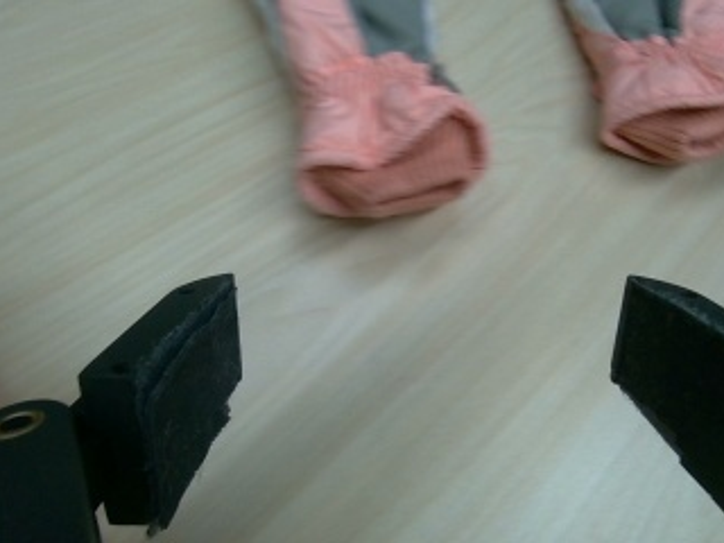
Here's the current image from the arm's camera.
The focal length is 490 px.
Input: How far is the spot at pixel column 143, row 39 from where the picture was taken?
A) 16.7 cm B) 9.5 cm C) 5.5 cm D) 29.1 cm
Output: D) 29.1 cm
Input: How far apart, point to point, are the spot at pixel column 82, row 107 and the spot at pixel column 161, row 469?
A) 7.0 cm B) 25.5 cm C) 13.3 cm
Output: B) 25.5 cm
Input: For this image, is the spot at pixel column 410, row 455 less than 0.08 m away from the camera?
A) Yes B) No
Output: B) No
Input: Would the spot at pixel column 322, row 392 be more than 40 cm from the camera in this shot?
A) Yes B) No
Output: B) No
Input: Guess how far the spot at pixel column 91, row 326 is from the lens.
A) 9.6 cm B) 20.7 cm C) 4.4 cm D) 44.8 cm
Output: B) 20.7 cm
